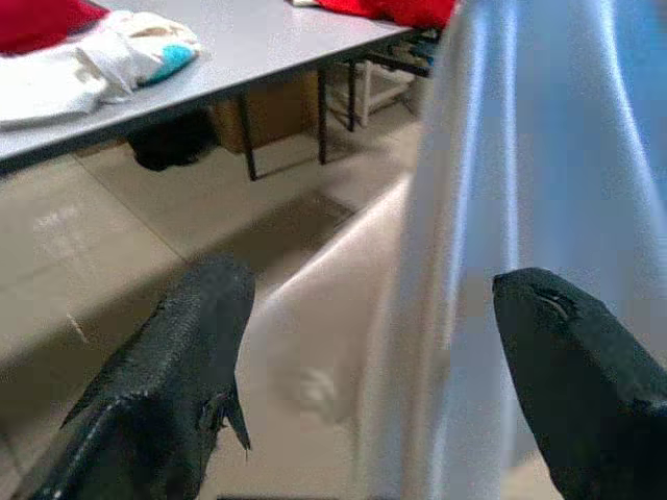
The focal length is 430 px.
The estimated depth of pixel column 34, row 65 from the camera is 445 mm.
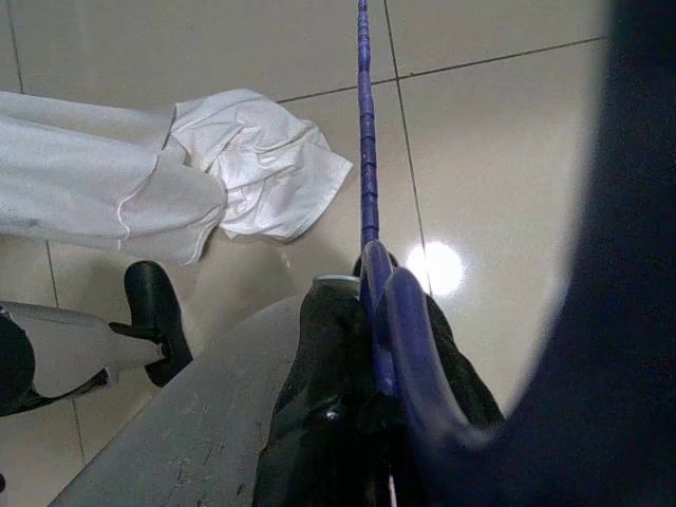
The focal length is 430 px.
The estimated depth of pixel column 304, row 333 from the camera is 74 mm.
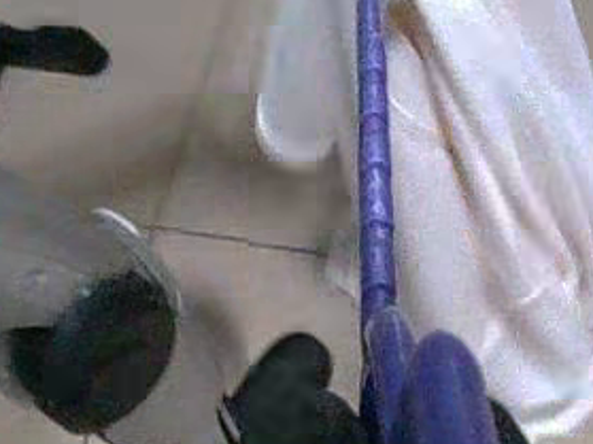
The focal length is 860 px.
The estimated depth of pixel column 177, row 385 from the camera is 435 mm.
